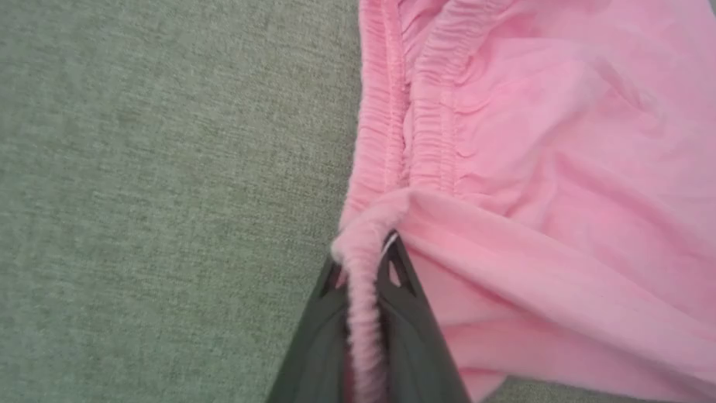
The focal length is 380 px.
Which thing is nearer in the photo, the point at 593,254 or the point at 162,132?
the point at 162,132

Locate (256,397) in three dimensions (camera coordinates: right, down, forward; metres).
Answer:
(-0.031, 0.060, 0.120)

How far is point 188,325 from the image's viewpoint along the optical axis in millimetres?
118

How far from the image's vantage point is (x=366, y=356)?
75 mm

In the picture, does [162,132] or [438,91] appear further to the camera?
[438,91]

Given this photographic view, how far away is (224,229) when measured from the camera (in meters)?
0.123

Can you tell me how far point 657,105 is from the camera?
18.5 centimetres

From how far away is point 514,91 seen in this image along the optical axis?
0.497 feet

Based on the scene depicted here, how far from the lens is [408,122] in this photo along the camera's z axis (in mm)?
139

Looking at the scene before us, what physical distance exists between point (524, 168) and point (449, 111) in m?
0.037

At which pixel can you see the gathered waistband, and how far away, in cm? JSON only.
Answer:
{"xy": [432, 106], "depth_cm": 14.0}

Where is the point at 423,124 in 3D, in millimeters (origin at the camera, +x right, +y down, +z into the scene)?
(24, -28, 137)

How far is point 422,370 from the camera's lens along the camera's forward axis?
64 millimetres

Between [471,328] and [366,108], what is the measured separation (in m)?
0.083

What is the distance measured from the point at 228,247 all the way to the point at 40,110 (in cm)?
6.8

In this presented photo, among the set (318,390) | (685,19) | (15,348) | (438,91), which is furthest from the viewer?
(685,19)

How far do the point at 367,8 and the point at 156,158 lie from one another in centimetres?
9.2

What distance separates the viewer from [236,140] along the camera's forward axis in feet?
0.420
